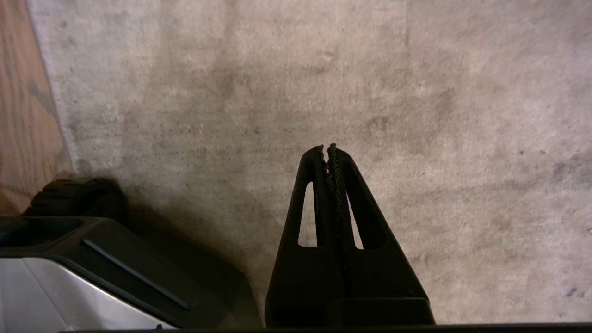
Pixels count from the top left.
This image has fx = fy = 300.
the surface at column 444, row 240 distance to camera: 0.514 m
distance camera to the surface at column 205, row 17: 0.424 m
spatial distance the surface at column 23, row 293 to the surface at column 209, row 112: 0.295 m
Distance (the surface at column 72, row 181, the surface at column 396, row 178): 0.473 m
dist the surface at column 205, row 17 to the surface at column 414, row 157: 0.372 m
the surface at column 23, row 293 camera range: 0.257 m
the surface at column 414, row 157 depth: 0.476 m
